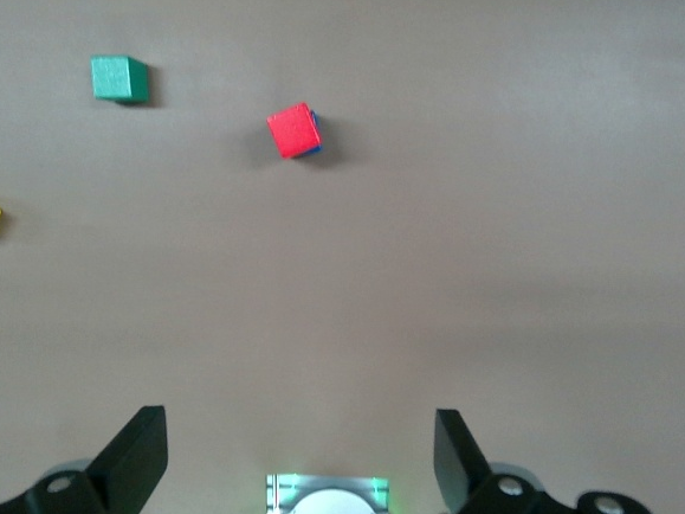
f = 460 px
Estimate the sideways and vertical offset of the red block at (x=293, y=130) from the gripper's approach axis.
To center the red block at (x=293, y=130) on the tool axis, the gripper moves 34mm left and 159mm up.
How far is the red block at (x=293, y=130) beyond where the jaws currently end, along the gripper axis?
In the pointing direction, the distance still to close between the jaws and the red block at (x=293, y=130) is 391mm.
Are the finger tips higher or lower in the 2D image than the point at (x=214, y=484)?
The finger tips are higher in the 2D image.
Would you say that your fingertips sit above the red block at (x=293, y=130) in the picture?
No.
